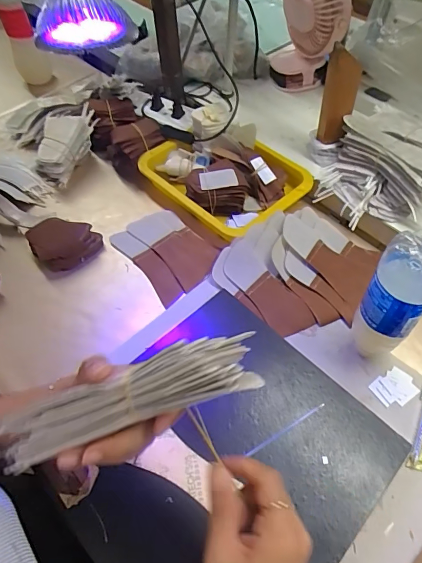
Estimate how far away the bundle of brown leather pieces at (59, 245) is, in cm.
61.7
